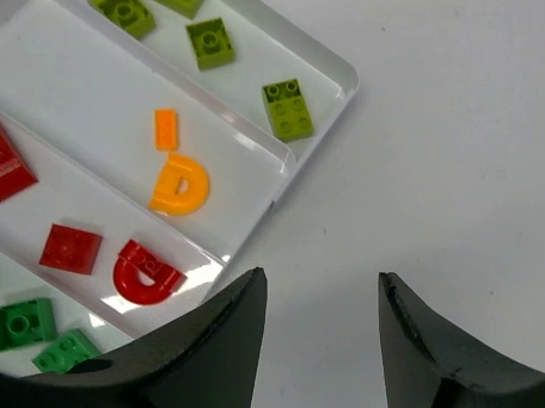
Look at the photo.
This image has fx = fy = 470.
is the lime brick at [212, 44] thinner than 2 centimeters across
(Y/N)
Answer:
N
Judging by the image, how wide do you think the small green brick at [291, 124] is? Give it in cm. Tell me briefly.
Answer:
Something like 3.1 centimeters.
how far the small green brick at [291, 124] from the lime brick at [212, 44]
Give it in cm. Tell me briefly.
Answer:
Approximately 9.3 centimeters.
